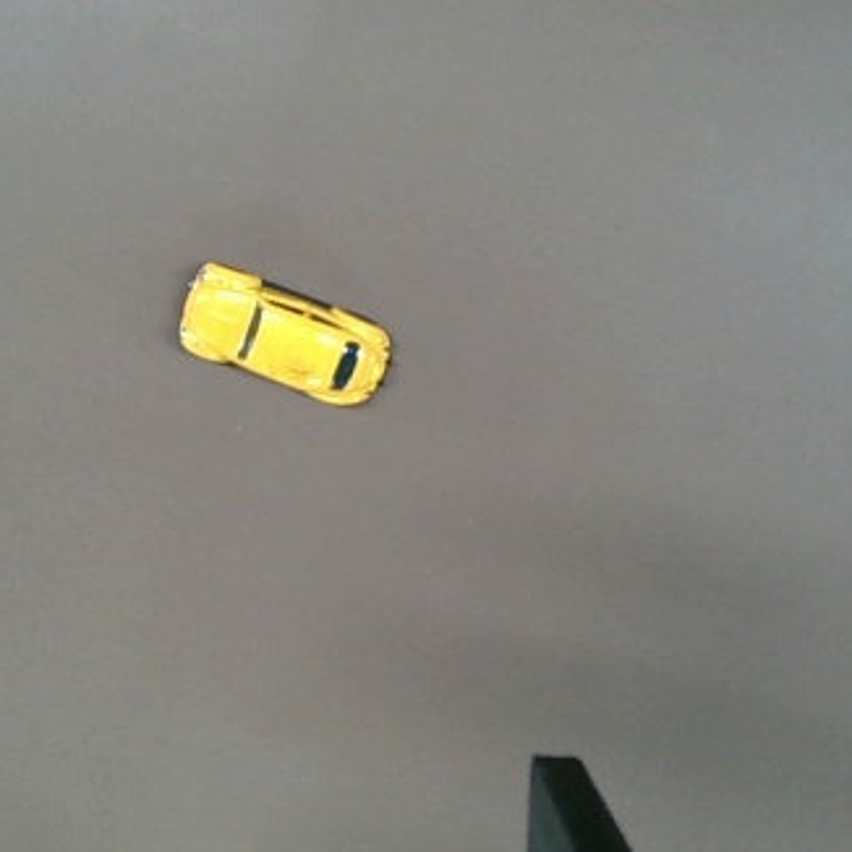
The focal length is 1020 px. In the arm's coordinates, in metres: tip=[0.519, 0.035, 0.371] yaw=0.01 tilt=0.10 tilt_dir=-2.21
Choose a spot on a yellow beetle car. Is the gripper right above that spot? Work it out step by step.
Yellow beetle car: pixel (309, 346)
Going straight down, the gripper lands at: (321, 390)
Gap right in the image ≈ -0.006 m
Gap up in the image ≈ 0.023 m
Image right, in the arm's axes = (cos(yaw), sin(yaw)) = (cos(0.01), sin(0.01)) = (1.000, 0.010)
Image up, in the arm's axes = (-sin(yaw), cos(yaw)) = (-0.010, 1.000)
Move = gap right · image right + gap up · image up = -0.006 · (1.000, 0.010) + 0.023 · (-0.010, 1.000) = (-0.006, 0.023) m
New position = tip + move = (0.519, 0.035) + (-0.006, 0.023) = (0.513, 0.058) m
Distance to move = √((-0.006)² + 0.023²) = 0.024 m
Lined up (within 0.02 m)? 0.024 ≥ 0.02, so no
